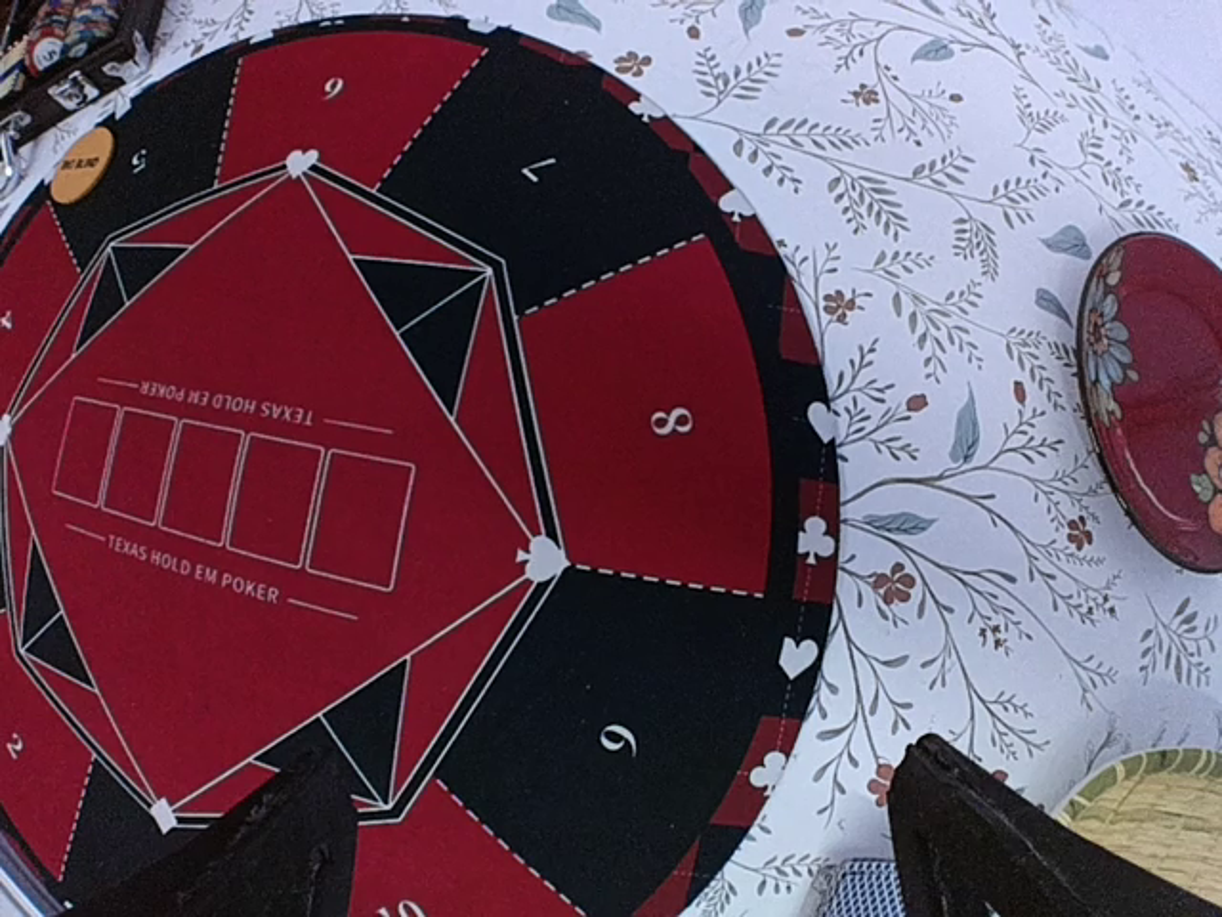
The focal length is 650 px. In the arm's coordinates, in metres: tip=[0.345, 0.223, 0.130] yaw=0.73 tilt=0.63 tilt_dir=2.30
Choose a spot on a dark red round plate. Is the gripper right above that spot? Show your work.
Dark red round plate: at (1152, 297)
Where the gripper would land: (621, 676)
Offset right in the image ≈ 0.253 m
Offset up in the image ≈ 0.143 m
Image right, in the arm's axes = (cos(yaw), sin(yaw)) = (cos(0.73), sin(0.73)) = (0.745, 0.667)
Image up, in the arm's axes = (-sin(yaw), cos(yaw)) = (-0.667, 0.745)
Move = offset right × image right + offset up × image up = 0.253 × (0.745, 0.667) + 0.143 × (-0.667, 0.745) = (0.093, 0.275) m
New position = tip + move = (0.345, 0.223) + (0.093, 0.275) = (0.438, 0.498) m
Length of the move = √(0.093² + 0.275²) = 0.290 m
Lined up (within 0.02 m)? 0.290 ≥ 0.02, so no
